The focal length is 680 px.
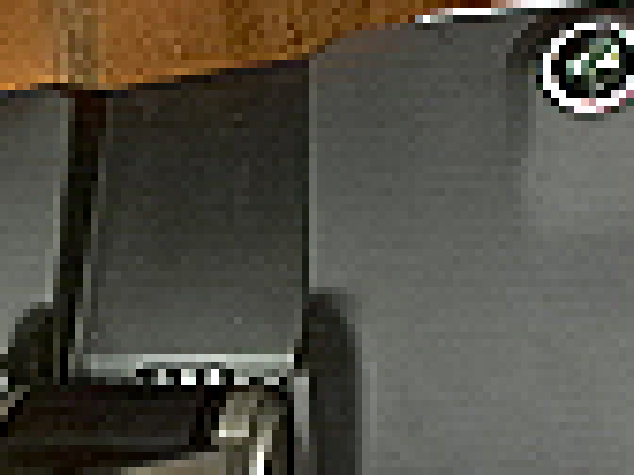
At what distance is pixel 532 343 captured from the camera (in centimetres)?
38.6

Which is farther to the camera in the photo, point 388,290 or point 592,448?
point 388,290

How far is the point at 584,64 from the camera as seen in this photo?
40.7 cm

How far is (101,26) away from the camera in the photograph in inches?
32.44

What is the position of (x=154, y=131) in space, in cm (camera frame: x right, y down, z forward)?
(-12.8, -8.3, 53.4)

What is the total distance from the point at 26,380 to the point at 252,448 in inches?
8.23

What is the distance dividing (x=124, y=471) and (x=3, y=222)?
31.3 centimetres

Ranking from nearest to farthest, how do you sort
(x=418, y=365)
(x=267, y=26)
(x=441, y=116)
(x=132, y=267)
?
(x=418, y=365) → (x=441, y=116) → (x=132, y=267) → (x=267, y=26)

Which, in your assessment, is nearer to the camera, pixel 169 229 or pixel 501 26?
pixel 501 26

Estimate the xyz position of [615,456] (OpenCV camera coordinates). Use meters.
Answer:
(0.155, 0.115, 0.362)

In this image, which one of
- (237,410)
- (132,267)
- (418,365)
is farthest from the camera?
(132,267)

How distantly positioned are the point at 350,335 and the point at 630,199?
0.569 feet

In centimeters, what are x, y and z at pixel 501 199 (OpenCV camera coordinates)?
(10.8, -2.2, 41.1)

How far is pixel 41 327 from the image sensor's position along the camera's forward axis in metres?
0.462

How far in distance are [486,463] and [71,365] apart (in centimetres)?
28.4

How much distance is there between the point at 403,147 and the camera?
1.419 ft

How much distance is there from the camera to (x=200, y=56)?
786mm

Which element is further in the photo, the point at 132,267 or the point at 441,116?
the point at 132,267

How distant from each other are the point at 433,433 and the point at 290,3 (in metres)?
0.543

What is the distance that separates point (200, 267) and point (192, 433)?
16.8cm

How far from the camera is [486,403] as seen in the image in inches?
15.02

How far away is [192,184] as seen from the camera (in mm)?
505

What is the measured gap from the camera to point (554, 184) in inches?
16.00
